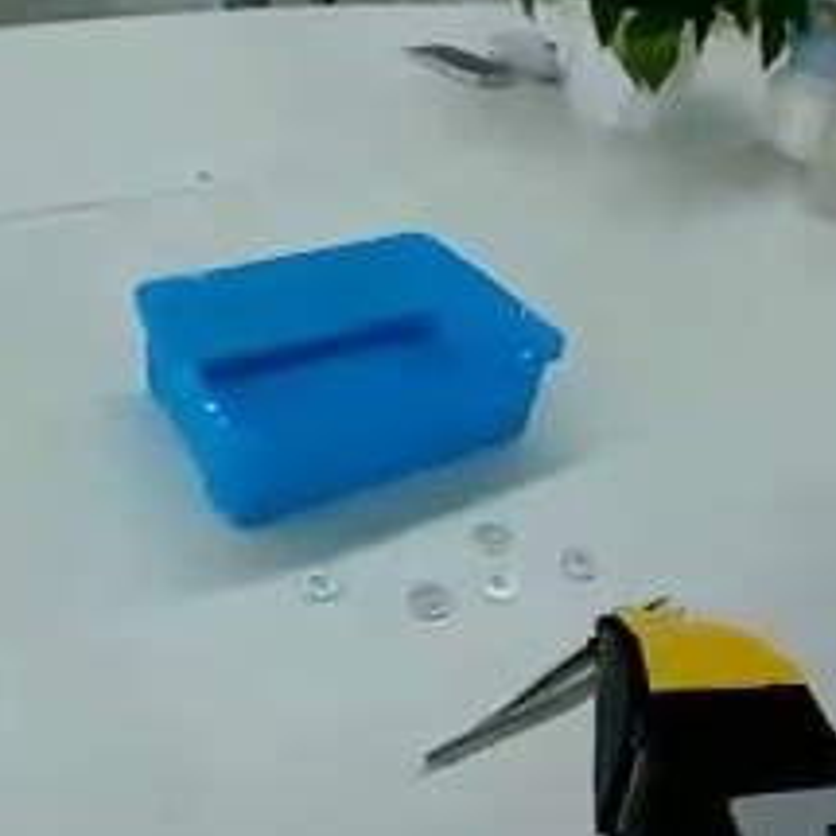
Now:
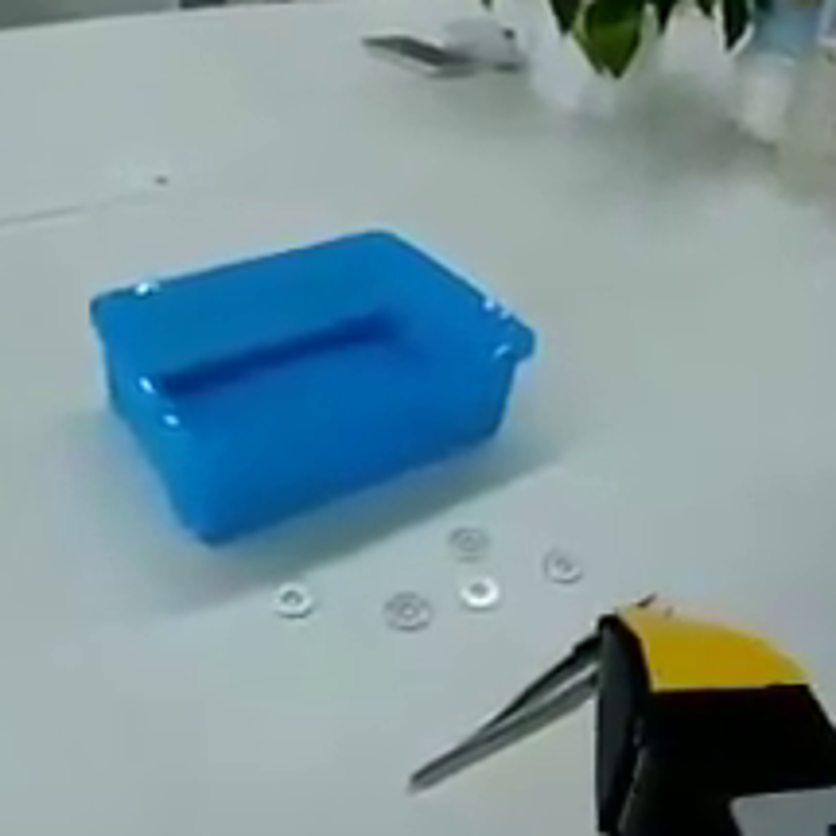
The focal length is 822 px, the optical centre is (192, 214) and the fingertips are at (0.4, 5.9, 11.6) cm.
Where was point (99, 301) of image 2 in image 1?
[144, 288]
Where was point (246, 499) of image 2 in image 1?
[279, 486]
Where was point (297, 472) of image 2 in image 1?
[329, 463]
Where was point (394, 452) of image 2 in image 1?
[423, 448]
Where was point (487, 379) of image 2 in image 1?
[515, 380]
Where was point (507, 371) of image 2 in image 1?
[534, 373]
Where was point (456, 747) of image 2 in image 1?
[470, 731]
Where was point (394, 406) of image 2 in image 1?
[424, 403]
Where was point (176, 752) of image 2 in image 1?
[198, 728]
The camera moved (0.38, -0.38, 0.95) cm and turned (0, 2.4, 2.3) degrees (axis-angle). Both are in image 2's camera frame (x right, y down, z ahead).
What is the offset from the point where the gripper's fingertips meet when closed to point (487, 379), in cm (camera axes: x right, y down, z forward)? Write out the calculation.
Same point in image 1: (515, 380)
Lens distortion: too large to triangulate
Depth by eye: about 33.2 cm
Right of the camera: about 12.7 cm
Down from the camera: about 7.0 cm
Offset = (right, down, depth) - fingertips = (12.7, 7.0, 33.2) - (0.4, 5.9, 11.6) = (12.3, 1.1, 21.6) cm
Between the fingers? no
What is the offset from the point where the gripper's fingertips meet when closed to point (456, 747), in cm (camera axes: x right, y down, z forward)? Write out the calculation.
Same point in image 1: (470, 731)
Lens distortion: too large to triangulate
Depth by eye: about 21.7 cm
Right of the camera: about 8.6 cm
Down from the camera: about 17.3 cm
Offset = (right, down, depth) - fingertips = (8.6, 17.3, 21.7) - (0.4, 5.9, 11.6) = (8.2, 11.4, 10.1) cm
Between the fingers? no
